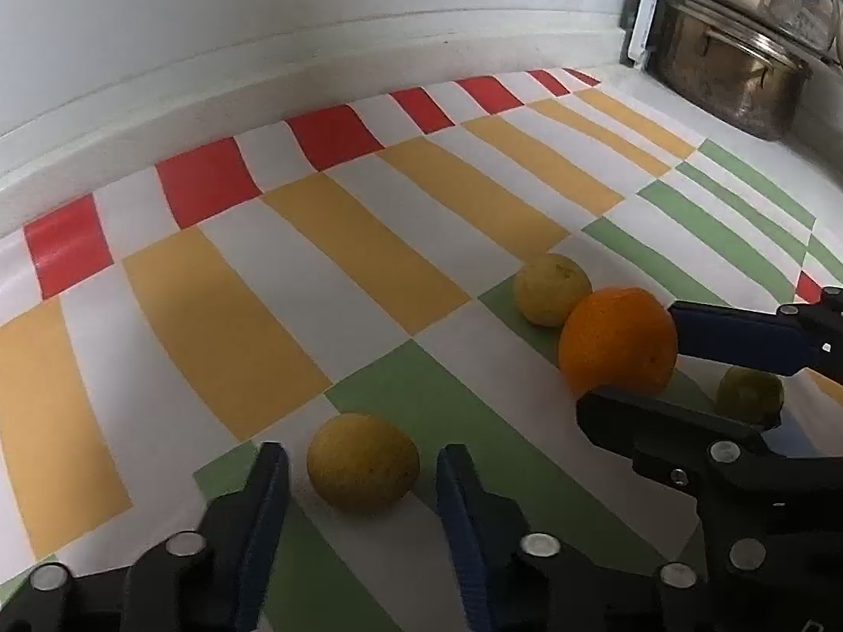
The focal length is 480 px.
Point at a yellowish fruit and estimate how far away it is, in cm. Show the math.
Pixel: (360, 461)
Edges: (315, 434), (405, 493)
Apparent size = sqrt((405 - 315)^2 + (493 - 434)^2) = 108 px
Real size ≈ 2.6 cm
Distance = focal length * real size / apparent size = 480 * 2.6 / 108 = 11.6 cm
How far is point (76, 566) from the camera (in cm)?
10.6
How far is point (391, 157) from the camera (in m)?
0.240
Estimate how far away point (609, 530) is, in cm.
11.7
